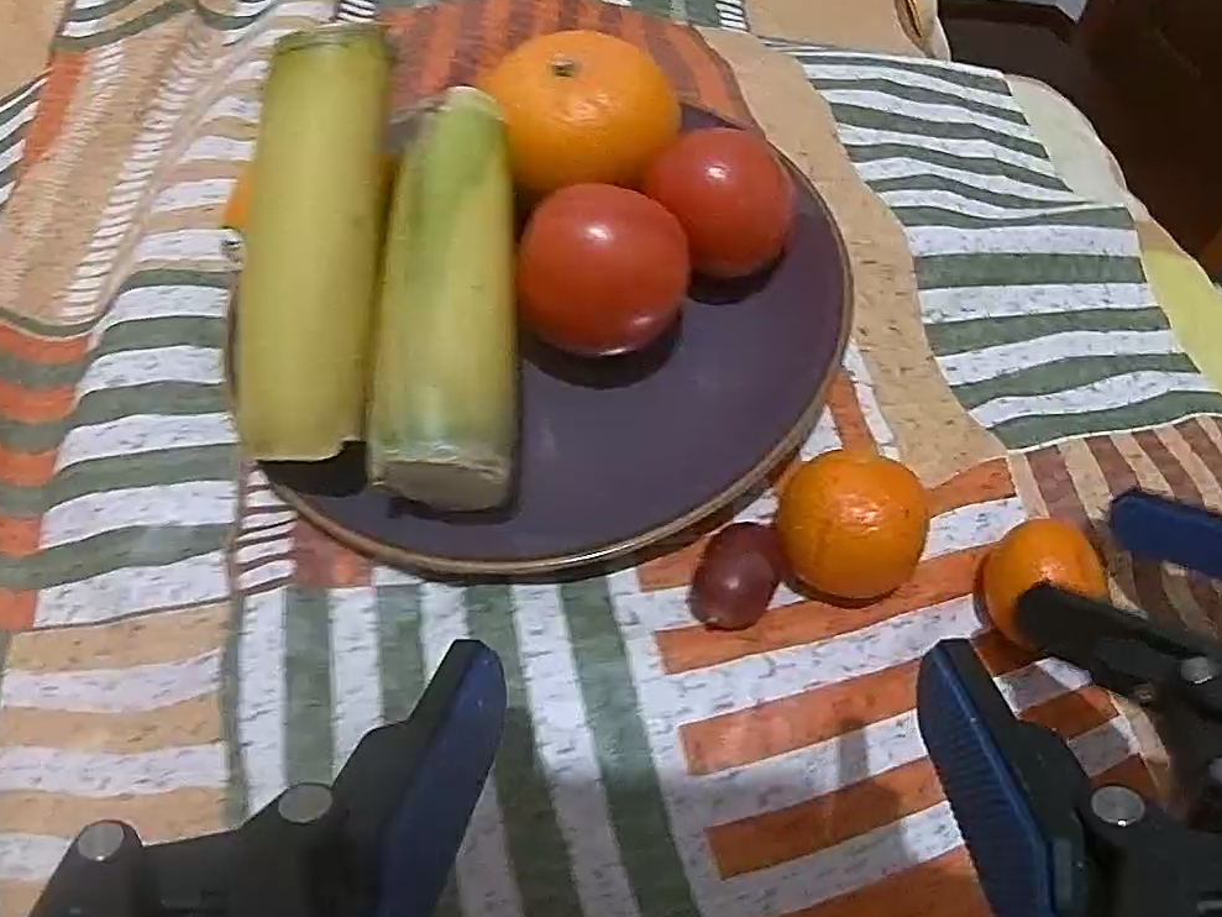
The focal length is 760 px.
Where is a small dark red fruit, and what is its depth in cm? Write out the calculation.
Position in the image: (737, 577)
Opposite edges: (716, 628), (759, 524)
Span in the image = sqrt((759 - 716)**2 + (628 - 524)**2) = 113 px
Real span ~ 2.6 cm
Depth = focal length * real span / span in the image = 760 * 2.6 / 113 = 17.5 cm
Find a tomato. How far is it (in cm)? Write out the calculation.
Position in the image: (606, 265)
Opposite edges: (517, 269), (690, 269)
Span in the image = 690 - 517 = 173 px
Real span ~ 4.5 cm
Depth = focal length * real span / span in the image = 760 * 4.5 / 173 = 19.8 cm
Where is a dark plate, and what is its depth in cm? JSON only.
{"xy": [634, 449], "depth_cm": 20.0}
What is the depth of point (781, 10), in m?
0.380
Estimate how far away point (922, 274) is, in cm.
25.1
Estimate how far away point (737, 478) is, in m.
0.185
